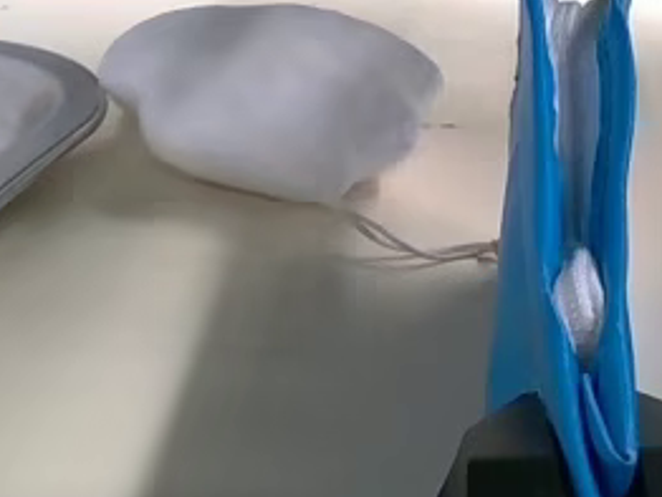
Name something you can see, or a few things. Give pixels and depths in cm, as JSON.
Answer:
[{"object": "crumpled white wad", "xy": [269, 97], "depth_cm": 27.6}]

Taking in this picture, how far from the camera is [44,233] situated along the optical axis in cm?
26.7

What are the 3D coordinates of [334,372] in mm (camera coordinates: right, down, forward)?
(1, 27, 216)

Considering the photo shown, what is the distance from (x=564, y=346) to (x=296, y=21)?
22.8cm

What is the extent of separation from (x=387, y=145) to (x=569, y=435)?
8.29 inches

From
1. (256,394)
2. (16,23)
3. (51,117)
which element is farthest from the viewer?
(16,23)

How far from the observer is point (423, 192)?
0.945 ft

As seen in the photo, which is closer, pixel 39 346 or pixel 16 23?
pixel 39 346

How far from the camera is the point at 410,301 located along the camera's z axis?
240 mm

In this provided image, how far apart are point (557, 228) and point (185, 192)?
19.8cm

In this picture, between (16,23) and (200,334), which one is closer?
(200,334)

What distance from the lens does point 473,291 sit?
9.59 inches

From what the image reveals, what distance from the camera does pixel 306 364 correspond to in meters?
0.219

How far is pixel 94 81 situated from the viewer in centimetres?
29.5

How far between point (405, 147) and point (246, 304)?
0.242ft

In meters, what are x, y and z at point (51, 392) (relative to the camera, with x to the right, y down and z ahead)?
(-0.056, 0.029, 0.211)

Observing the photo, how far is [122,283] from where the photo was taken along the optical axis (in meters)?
0.246

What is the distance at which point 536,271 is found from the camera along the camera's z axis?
0.091 meters
